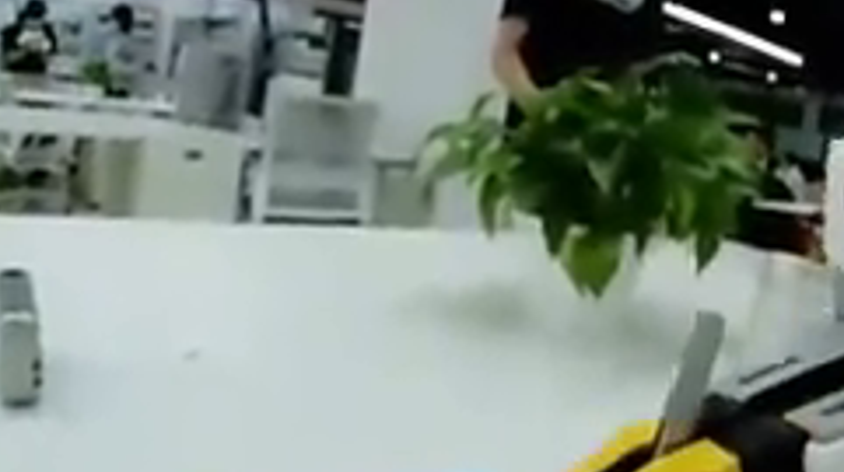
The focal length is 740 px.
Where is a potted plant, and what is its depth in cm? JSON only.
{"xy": [639, 159], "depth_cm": 74.7}
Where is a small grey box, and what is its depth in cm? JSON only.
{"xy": [15, 288], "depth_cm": 48.4}
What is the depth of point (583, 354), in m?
0.77
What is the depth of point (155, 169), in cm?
264.1
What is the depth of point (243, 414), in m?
0.51
